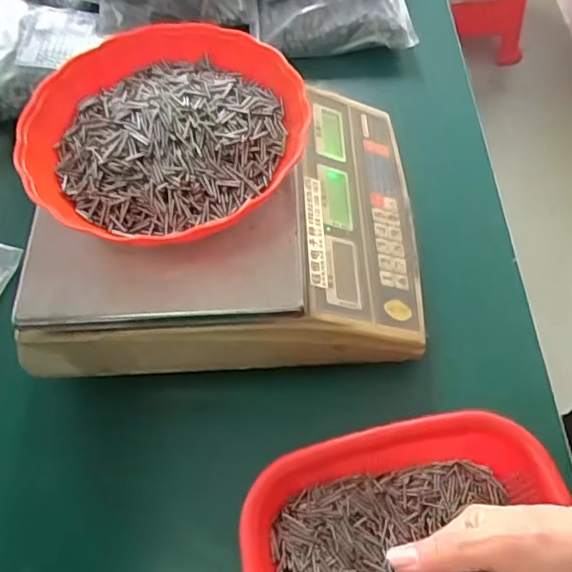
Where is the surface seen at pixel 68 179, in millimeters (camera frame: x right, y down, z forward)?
(-162, -79, 440)

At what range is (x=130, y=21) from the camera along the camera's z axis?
0.681 metres

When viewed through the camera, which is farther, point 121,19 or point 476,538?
point 121,19

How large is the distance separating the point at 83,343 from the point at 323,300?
17.9cm

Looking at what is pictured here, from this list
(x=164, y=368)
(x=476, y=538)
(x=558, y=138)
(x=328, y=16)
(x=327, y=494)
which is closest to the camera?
(x=476, y=538)

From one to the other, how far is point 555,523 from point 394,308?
0.201 meters

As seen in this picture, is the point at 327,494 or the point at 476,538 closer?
the point at 476,538

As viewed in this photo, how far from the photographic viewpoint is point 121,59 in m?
0.479

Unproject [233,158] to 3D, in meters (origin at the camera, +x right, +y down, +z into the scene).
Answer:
(-0.039, -0.094, 0.440)

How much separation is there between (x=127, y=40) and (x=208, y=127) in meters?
0.110

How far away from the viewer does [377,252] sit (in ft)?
1.589

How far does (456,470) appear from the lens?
428 mm

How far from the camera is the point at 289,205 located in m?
0.447

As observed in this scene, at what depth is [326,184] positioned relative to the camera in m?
0.498

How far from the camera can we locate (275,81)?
465mm

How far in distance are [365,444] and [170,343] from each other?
0.519ft

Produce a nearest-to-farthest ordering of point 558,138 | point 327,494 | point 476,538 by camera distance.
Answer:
point 476,538
point 327,494
point 558,138

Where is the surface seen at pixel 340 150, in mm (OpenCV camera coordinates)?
(48, -119, 517)

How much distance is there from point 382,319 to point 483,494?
0.471 ft

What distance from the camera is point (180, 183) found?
0.426 m

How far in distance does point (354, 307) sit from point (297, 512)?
15.2cm

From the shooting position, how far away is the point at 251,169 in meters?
0.443

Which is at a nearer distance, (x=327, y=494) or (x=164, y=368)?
(x=327, y=494)
